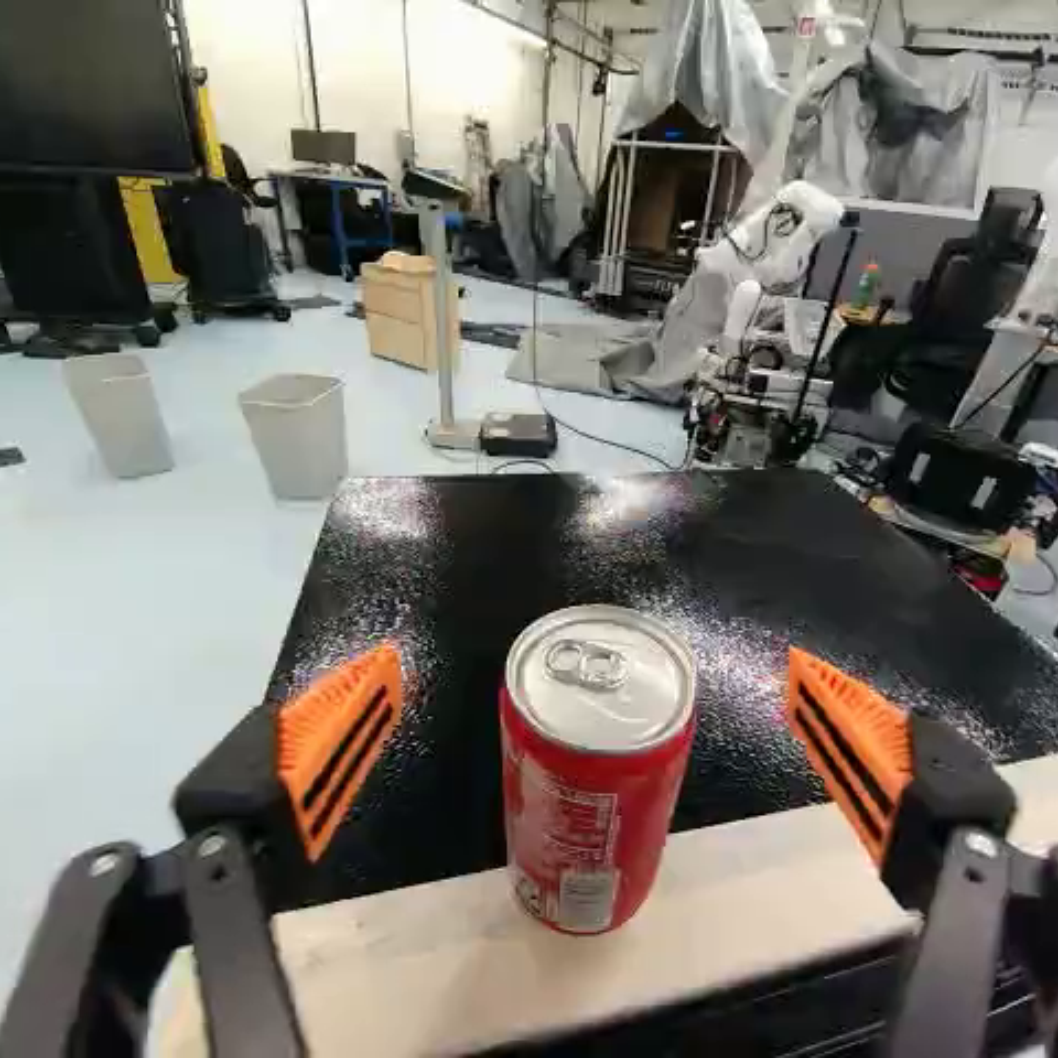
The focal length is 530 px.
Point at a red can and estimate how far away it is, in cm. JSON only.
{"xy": [600, 677], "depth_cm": 14.4}
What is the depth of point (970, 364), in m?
2.078
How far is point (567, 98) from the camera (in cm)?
722.4
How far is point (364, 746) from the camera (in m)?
0.158
